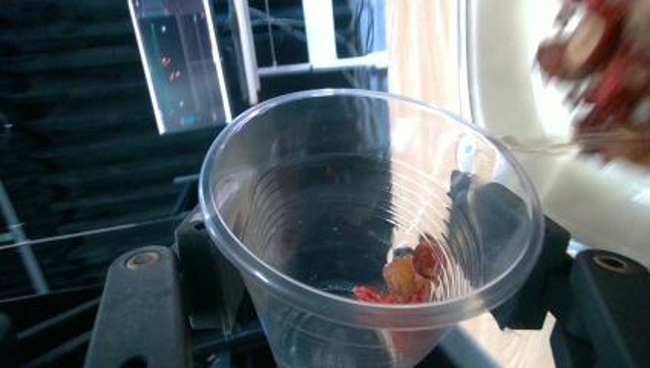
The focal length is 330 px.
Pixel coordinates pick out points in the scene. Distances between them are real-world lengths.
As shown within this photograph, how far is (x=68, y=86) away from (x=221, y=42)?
967 millimetres

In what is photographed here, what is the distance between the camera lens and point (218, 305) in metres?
0.077

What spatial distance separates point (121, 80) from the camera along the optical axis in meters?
1.880

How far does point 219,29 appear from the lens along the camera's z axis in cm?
163.3

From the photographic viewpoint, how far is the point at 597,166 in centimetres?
11.1

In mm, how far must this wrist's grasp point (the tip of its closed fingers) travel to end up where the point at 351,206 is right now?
29

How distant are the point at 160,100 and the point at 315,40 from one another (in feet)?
2.796

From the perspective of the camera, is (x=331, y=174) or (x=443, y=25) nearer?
(x=331, y=174)

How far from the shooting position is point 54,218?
2.024m

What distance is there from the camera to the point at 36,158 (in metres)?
1.925

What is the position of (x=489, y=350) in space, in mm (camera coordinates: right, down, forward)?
(185, 187, 372)

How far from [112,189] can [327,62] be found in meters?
1.506

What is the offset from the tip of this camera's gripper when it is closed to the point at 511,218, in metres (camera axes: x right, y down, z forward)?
(0.036, 0.001, -0.032)

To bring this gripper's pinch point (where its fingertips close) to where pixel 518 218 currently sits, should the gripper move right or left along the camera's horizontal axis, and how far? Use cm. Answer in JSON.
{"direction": "right", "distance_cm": 3.6}

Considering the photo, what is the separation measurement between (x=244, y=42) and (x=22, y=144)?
61.27 inches

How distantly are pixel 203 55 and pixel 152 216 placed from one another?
1081 millimetres

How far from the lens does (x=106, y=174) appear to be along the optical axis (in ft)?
6.574

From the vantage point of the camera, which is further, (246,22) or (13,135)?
(13,135)

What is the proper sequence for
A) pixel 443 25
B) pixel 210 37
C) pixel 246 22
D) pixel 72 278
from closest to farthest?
pixel 443 25, pixel 246 22, pixel 210 37, pixel 72 278

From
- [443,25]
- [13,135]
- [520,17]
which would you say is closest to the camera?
[520,17]

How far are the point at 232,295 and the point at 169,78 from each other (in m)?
1.823

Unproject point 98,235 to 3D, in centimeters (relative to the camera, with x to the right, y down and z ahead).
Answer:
(-143.7, 32.4, 209.7)

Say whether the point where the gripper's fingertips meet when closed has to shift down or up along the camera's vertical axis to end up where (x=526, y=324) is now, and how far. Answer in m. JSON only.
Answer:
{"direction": "down", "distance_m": 0.026}

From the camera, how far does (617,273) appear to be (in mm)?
62

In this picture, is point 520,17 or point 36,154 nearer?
point 520,17

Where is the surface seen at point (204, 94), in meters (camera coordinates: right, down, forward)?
(-0.610, -0.456, 1.680)

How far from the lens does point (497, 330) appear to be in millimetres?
353
